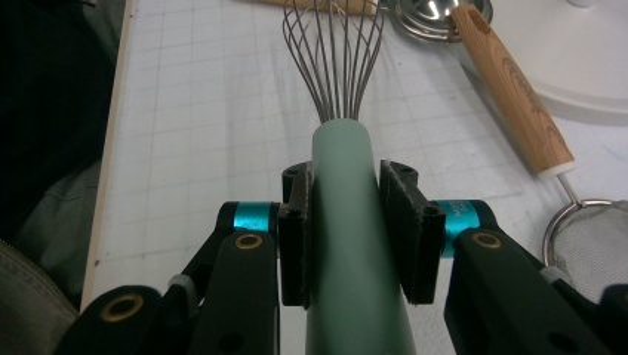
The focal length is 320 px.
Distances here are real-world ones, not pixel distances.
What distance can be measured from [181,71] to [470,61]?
20.2 centimetres

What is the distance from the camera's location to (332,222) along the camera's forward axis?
86 mm

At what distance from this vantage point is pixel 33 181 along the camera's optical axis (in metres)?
0.265

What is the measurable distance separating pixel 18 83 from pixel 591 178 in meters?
0.409

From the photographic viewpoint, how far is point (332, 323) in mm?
71

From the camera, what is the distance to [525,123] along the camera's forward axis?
0.176 m

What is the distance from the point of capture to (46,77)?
0.880ft

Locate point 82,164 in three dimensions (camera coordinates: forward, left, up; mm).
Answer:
(294, 213, 11)

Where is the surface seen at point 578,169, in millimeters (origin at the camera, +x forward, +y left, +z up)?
(188, -155, 4)

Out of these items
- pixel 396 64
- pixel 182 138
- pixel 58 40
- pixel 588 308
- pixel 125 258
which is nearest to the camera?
pixel 588 308

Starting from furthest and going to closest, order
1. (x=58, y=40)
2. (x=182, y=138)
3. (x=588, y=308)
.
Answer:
(x=58, y=40), (x=182, y=138), (x=588, y=308)

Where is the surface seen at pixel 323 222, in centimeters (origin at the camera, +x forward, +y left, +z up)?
(8.8, -0.3, -1.2)

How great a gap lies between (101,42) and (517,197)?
433mm

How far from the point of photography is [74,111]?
11.06 inches

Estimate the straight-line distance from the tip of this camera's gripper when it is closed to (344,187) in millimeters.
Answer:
21

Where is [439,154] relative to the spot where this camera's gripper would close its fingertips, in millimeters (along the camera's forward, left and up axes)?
(82, -67, 20)

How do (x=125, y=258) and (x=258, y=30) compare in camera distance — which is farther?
(x=258, y=30)

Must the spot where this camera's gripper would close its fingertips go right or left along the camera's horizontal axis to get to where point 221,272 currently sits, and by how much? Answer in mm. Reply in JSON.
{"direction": "left", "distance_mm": 26}

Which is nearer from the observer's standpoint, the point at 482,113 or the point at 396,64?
the point at 482,113

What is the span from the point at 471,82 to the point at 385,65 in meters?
0.059

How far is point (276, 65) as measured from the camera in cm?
23.0

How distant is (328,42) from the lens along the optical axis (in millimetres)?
237

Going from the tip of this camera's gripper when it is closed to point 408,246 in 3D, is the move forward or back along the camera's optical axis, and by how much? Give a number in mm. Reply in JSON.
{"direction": "back", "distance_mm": 35}

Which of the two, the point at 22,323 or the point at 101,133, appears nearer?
the point at 22,323

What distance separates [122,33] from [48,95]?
0.282ft

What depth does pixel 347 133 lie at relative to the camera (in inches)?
4.42

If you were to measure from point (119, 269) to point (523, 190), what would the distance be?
22.8cm
